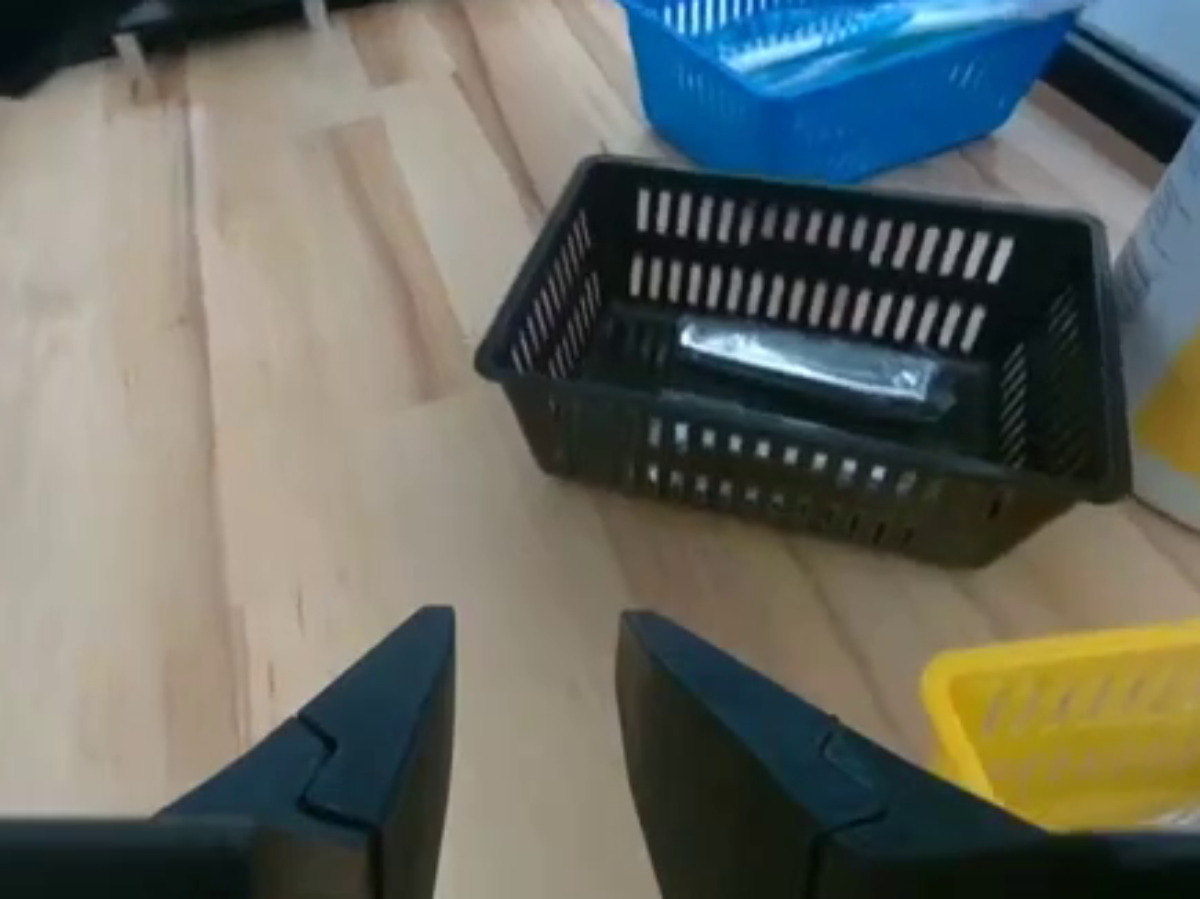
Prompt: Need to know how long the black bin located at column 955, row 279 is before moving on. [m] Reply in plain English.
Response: The true length of the black bin located at column 955, row 279, not its pixel size, is 0.16 meters.

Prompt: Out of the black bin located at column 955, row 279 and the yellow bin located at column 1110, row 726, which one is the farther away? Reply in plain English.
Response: From the camera's viewpoint, the farther of the black bin located at column 955, row 279 and the yellow bin located at column 1110, row 726 is the black bin.

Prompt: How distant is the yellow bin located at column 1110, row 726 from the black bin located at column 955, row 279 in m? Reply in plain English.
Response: The real-world distance between the black bin located at column 955, row 279 and the yellow bin located at column 1110, row 726 is approximately 0.15 meters.

